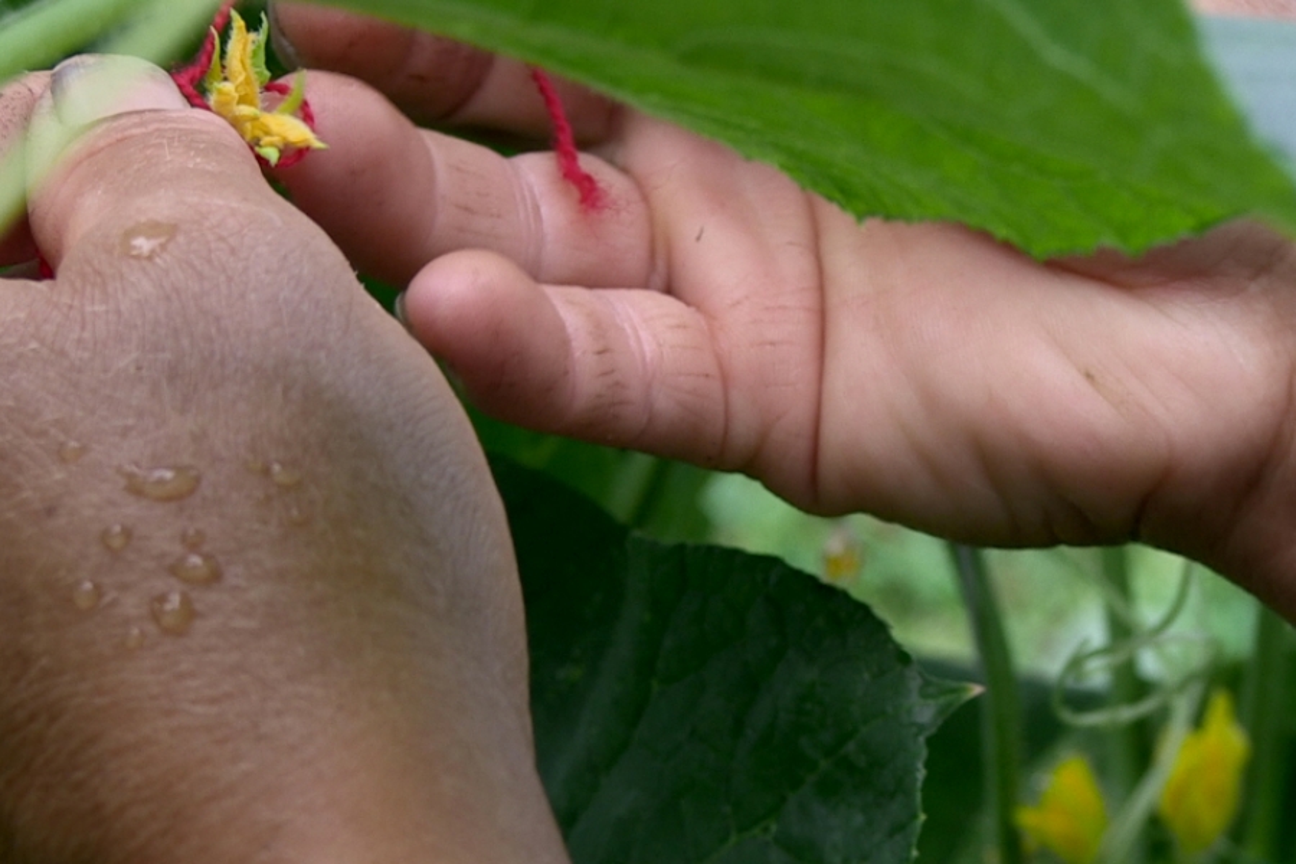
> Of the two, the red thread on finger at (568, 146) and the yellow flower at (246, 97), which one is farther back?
red thread on finger
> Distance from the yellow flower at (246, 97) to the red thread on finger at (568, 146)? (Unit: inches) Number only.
2.4
